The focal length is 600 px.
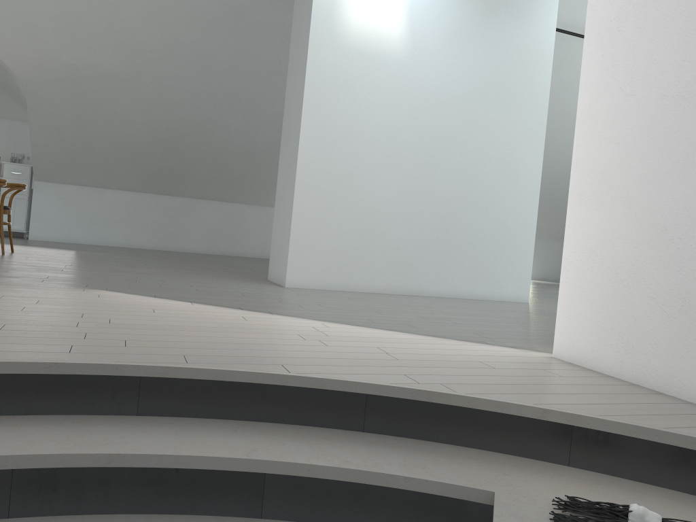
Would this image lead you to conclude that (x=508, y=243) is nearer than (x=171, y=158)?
Yes

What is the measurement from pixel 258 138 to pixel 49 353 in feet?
24.0

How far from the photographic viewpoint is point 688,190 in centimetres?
239

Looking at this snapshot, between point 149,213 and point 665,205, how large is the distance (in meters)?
8.66

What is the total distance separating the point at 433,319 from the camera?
4133mm

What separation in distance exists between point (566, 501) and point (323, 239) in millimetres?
4081

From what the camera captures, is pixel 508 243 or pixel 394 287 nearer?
pixel 394 287

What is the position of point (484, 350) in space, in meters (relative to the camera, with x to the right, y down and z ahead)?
(0.69, 0.54, 3.04)

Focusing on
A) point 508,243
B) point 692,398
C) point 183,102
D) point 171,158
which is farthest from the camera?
point 171,158

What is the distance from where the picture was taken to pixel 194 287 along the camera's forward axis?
4705 mm

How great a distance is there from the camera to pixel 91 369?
2003 mm

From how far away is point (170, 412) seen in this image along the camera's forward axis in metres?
2.07

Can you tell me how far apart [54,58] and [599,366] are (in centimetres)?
733

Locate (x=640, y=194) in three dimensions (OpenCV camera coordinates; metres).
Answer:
(1.27, -0.21, 2.61)

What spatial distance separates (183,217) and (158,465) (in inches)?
341

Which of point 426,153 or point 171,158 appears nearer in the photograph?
point 426,153

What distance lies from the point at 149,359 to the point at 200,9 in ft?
20.0

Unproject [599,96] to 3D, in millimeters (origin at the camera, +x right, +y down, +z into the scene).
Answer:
(1207, -700, 2888)

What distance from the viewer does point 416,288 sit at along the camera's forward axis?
19.4 ft

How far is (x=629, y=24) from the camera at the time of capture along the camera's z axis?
2751 millimetres

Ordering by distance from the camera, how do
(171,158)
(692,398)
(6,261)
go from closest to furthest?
(692,398)
(6,261)
(171,158)

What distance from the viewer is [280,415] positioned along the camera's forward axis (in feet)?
6.92

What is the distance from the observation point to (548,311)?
18.3ft
